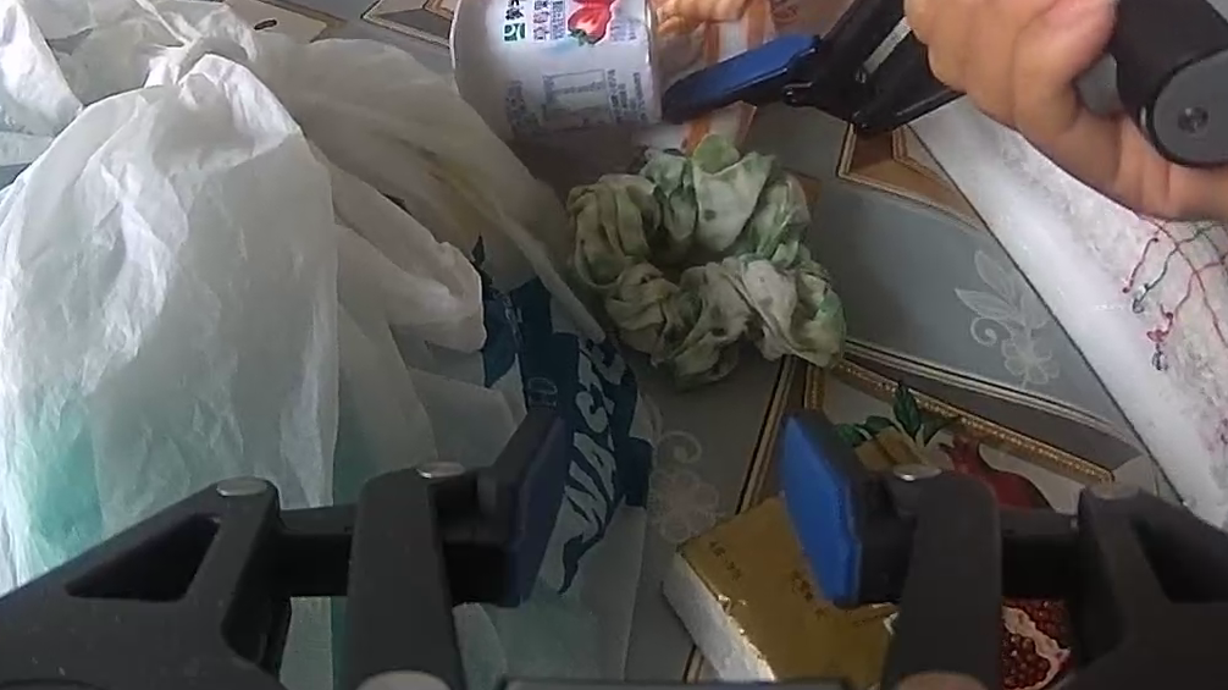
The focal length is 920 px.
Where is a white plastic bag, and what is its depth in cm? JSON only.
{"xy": [117, 265], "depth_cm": 13.1}
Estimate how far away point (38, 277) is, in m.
0.124
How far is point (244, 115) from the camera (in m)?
0.168
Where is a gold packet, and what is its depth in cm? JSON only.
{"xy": [776, 595], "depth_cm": 19.8}
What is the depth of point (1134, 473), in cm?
26.9
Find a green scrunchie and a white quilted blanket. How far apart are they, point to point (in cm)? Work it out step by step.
Green scrunchie: pixel (703, 265), depth: about 28.2 cm
White quilted blanket: pixel (1216, 363), depth: about 26.3 cm
Gap in the image plane: about 17.3 cm
Depth gap = 28.2 - 26.3 = 1.9 cm
Total distance = sqrt(gap in the image plane^2 + depth gap^2) = sqrt(17.3^2 + 1.9^2) = 17.4 cm
